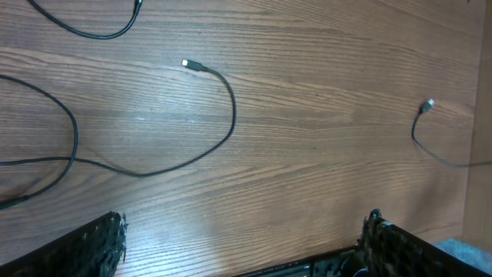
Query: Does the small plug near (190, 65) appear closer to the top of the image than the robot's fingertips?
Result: Yes.
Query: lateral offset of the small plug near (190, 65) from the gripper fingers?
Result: It comes to 3.6 inches left.
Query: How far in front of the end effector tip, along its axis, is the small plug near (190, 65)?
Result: 13.3 inches or so.
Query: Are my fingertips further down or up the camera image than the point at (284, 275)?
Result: In the camera image, the fingertips appear further up.
